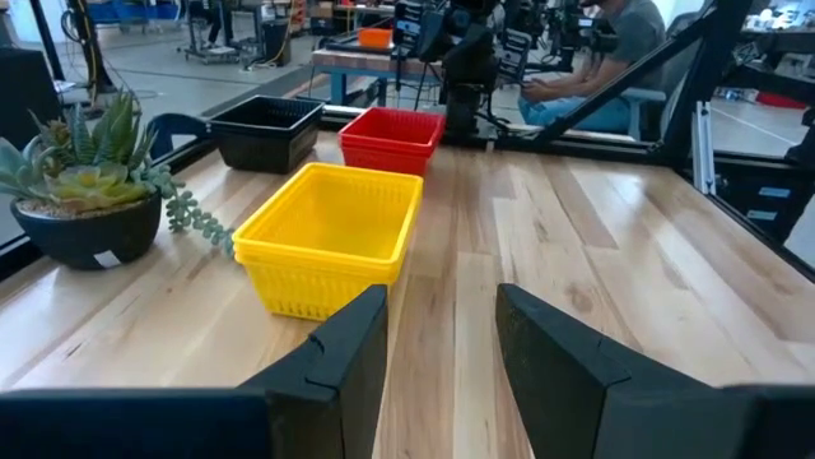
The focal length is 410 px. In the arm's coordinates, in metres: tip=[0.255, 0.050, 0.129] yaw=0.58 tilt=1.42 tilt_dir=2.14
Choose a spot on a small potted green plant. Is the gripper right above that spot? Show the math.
Small potted green plant: at (89, 186)
Going straight down, the gripper lands: below the picture
Offset right in the picture ~ -0.255 m
Offset up in the picture ~ 0.204 m
Picture right, in the arm's axes = (cos(yaw), sin(yaw)) = (cos(0.58), sin(0.58)) = (0.836, 0.548)
Picture up, in the arm's axes = (-sin(yaw), cos(yaw)) = (-0.548, 0.836)
Move = offset right * picture right + offset up * picture up = -0.255 * (0.836, 0.548) + 0.204 * (-0.548, 0.836) = (-0.325, 0.031) m
Target = tip + move = (0.255, 0.050) + (-0.325, 0.031) = (-0.070, 0.081) m
Length of the move = sqrt((-0.325)**2 + 0.031**2) = 0.326 m
Lined up (within 0.02 m)? 0.326 >= 0.02, so no
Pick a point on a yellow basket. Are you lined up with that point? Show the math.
Yellow basket: at (318, 255)
Going straight down, the gripper lands: below the picture
Offset right in the picture ~ -0.065 m
Offset up in the picture ~ 0.141 m
Picture right, in the arm's axes = (cos(yaw), sin(yaw)) = (cos(0.58), sin(0.58)) = (0.836, 0.548)
Picture up, in the arm's axes = (-sin(yaw), cos(yaw)) = (-0.548, 0.836)
Move = offset right * picture right + offset up * picture up = -0.065 * (0.836, 0.548) + 0.141 * (-0.548, 0.836) = (-0.132, 0.082) m
Target = tip + move = (0.255, 0.050) + (-0.132, 0.082) = (0.123, 0.132) m
Length of the move = sqrt((-0.132)**2 + 0.082**2) = 0.155 m
Lined up (within 0.02 m)? 0.155 >= 0.02, so no
